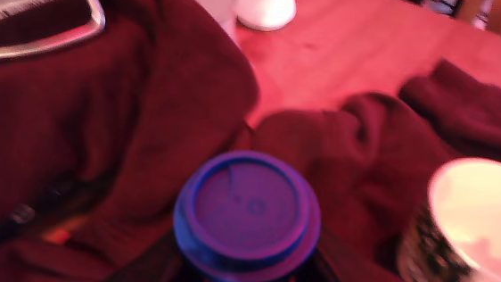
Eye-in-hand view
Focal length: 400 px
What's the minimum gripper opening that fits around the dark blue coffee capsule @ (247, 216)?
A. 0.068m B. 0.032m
B
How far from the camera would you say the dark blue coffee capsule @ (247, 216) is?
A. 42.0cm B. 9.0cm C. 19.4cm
B
